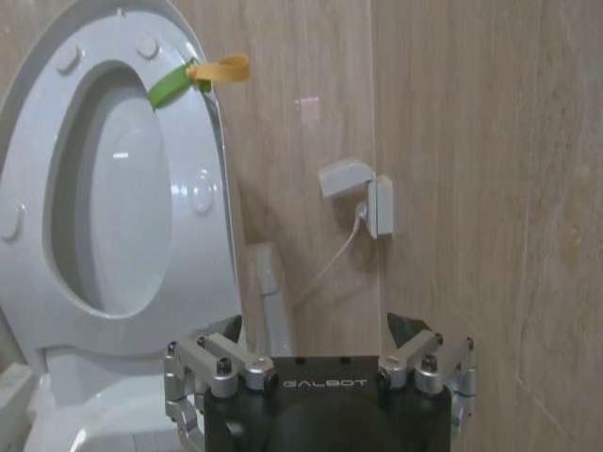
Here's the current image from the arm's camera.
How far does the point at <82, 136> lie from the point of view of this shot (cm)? Around 49.3 cm.
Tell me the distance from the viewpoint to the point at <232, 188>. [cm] That's 47.1 cm.
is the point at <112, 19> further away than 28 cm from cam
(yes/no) yes
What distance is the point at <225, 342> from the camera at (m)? Approximately 0.156 m.
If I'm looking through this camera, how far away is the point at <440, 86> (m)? It's 0.425 m away.
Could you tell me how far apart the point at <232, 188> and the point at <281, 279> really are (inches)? Looks like 11.3 in.
